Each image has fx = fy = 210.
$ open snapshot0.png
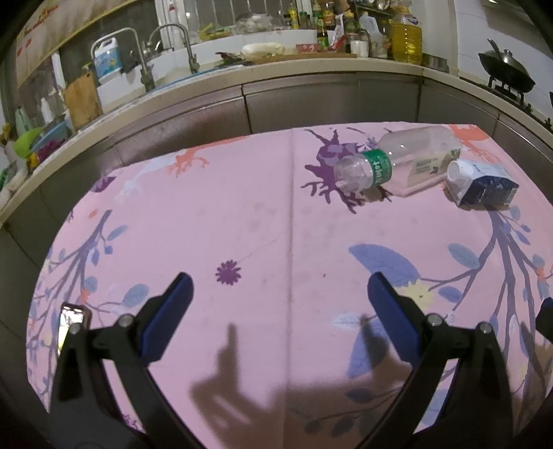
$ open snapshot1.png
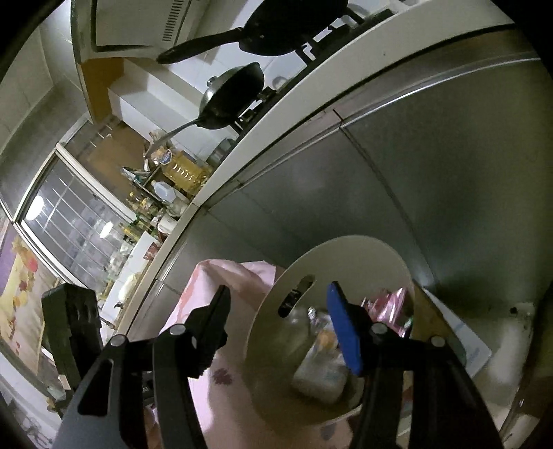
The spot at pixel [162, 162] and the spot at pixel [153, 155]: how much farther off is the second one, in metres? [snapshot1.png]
0.144 m.
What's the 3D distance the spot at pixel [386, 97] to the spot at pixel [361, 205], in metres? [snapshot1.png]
0.221 m.
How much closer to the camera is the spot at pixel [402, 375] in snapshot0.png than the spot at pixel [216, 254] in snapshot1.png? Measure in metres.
0.806 m.
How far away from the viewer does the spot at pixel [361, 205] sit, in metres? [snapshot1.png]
0.377 m.
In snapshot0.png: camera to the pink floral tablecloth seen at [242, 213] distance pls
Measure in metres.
0.242 m.
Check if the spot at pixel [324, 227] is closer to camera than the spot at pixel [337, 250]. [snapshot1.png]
No.
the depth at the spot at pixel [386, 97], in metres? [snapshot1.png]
0.185 m.
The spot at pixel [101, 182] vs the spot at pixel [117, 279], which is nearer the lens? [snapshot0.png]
The spot at pixel [117, 279].
